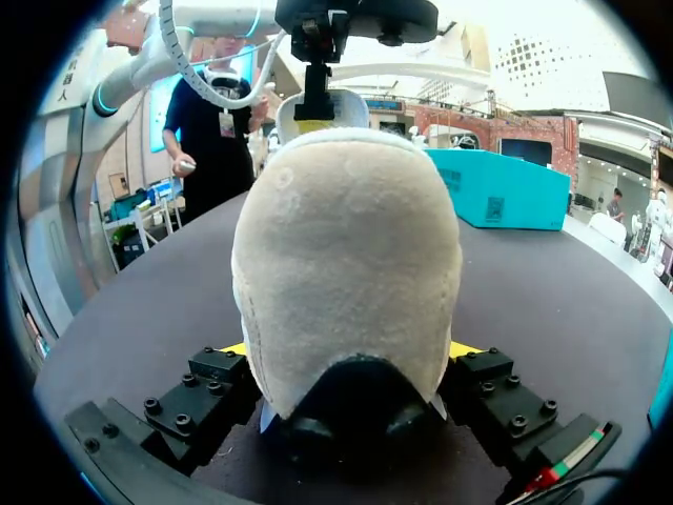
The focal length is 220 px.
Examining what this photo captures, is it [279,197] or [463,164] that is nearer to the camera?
[279,197]

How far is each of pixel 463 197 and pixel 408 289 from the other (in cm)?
41.4

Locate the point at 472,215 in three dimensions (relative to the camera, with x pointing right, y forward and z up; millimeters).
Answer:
(223, 361, 80)

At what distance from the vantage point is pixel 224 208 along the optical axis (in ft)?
1.840

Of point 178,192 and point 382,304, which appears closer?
point 382,304

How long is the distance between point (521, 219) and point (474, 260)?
0.228m

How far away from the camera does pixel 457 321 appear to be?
157mm

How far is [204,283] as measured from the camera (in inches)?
8.32

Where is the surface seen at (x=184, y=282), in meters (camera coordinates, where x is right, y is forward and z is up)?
(-0.203, 0.211, -0.029)

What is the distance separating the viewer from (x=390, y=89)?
4.410 metres

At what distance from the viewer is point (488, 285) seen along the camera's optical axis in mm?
197

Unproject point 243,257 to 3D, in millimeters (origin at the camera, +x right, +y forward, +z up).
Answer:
(-30, 55, 0)

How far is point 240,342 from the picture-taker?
5.54 inches

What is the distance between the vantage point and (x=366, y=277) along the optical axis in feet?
0.167

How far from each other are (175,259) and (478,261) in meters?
0.439

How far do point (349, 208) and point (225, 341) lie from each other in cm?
15.1

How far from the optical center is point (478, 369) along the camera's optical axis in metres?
0.063

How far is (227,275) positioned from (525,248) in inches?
16.81

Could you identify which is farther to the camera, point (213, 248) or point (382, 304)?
point (213, 248)

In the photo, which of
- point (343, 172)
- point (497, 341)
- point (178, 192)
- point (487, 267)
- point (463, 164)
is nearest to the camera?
point (343, 172)

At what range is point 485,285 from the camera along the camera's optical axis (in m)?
0.197

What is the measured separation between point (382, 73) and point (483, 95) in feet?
9.318

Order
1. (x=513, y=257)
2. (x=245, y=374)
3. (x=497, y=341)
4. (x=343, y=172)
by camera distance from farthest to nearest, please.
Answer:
(x=513, y=257) → (x=497, y=341) → (x=245, y=374) → (x=343, y=172)
